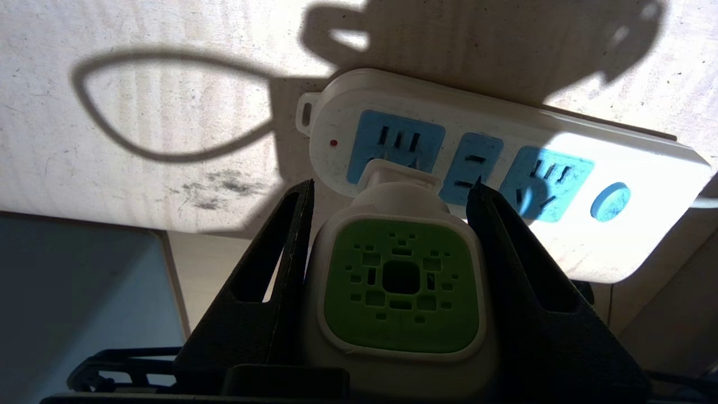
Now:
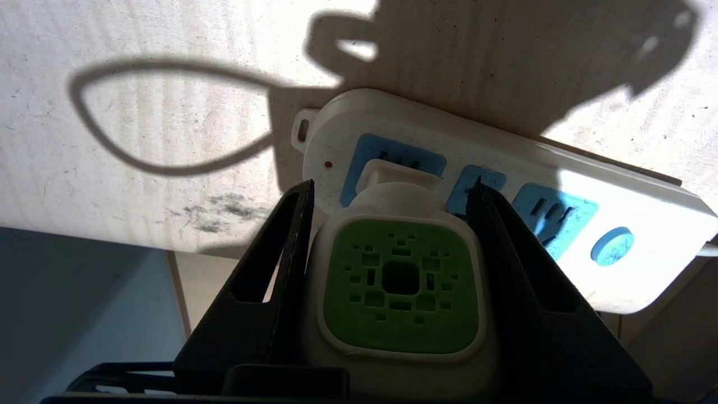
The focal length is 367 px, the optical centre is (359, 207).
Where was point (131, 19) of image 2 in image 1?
out of view
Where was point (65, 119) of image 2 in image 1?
[65, 98]
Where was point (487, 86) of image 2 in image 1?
[472, 56]
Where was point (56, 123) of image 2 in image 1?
[56, 102]
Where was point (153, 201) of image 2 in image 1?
[153, 179]
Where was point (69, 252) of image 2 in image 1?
[66, 250]
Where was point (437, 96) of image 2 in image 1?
[424, 67]
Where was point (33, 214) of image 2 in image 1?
[35, 195]
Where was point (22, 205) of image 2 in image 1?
[23, 187]
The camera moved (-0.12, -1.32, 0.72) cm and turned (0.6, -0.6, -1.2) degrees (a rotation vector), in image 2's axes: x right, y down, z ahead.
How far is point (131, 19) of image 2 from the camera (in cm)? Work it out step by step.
In image 1: out of view, so can't triangulate
Depth by eye ≈ 15.0 cm
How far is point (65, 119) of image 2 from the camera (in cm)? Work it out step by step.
In image 1: (65, 98)
Lens distortion: small
With the camera's turn undone = (65, 98) rotated by (-0.6, 0.6, 1.2) degrees = (74, 97)
Parallax in y = 97 − 119 = -22 px
Pixels from centre = 97 − 207 = -110 px
Depth = (focal length × move down − pixels from centre × move ahead) ÷ parallax = (367 × (-1.32) − (-110) × 0.72) ÷ (-22) = (-484.44 − (-79.2)) ÷ (-22) = -405.24 ÷ (-22) = 18.4 cm
